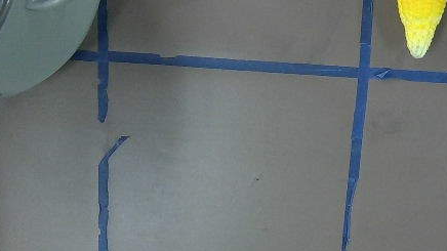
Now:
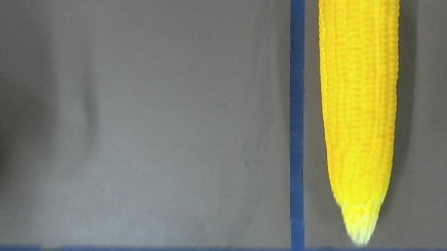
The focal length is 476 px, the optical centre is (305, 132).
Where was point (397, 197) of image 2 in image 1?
[446, 29]
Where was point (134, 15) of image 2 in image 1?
out of view
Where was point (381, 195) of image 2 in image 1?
[439, 14]
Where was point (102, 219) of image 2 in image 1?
[210, 35]
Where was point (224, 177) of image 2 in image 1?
[310, 6]
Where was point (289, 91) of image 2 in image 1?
out of view
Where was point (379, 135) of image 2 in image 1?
out of view
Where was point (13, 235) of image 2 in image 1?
[139, 45]
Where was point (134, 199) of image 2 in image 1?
[237, 20]
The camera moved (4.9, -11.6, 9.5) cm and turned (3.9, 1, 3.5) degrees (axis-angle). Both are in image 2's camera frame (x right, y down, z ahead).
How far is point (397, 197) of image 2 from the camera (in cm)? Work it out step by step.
Same point in image 1: (446, 29)
Lens distortion: small
Corrected for the turn = (446, 29) rotated by (-3.9, -1, -3.5) degrees = (430, 55)
Parallax in y = 55 - 197 = -142 px
Pixels from centre = 55 - 132 = -77 px
Depth = (focal length × move down - pixels from centre × move ahead) / parallax = (476 × (-11.6) - (-77) × 9.5) / (-142) = (-5521.6 - (-731.5)) / (-142) = -4790.1 / (-142) = 33.7 cm
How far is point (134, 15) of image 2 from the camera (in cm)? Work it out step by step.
Same point in image 1: out of view, so can't triangulate
Depth ≈ 32.8 cm
